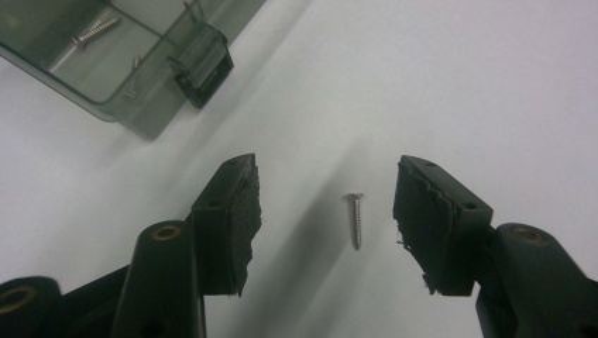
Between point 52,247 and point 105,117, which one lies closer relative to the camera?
point 105,117

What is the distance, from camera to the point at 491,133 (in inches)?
5.92

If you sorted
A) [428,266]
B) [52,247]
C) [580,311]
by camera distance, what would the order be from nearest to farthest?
[580,311], [428,266], [52,247]

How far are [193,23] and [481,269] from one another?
0.120m

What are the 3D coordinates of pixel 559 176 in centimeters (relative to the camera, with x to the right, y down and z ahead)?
(12.6, 0.4, 14.8)

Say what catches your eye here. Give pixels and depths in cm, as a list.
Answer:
- small silver screw (356,220): 13.6 cm

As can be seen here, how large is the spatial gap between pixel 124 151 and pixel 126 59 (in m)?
0.046

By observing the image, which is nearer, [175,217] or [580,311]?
[580,311]

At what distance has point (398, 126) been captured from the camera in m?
0.148

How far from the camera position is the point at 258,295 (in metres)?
0.127

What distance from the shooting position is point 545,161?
149mm

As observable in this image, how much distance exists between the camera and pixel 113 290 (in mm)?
61

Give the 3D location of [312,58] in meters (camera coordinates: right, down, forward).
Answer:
(0.007, -0.056, 0.153)

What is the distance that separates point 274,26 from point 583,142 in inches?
6.55

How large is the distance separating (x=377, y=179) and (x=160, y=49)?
0.336 feet

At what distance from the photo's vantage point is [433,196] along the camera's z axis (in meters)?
0.078

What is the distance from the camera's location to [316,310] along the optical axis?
127 millimetres

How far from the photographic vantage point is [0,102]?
0.139 metres
